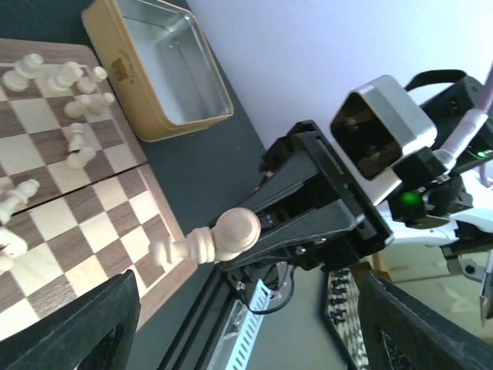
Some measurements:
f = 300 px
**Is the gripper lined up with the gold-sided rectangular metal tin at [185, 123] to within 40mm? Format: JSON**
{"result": false}

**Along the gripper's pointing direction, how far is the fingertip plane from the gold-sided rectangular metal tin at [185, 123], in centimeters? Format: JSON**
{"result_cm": 31.3}

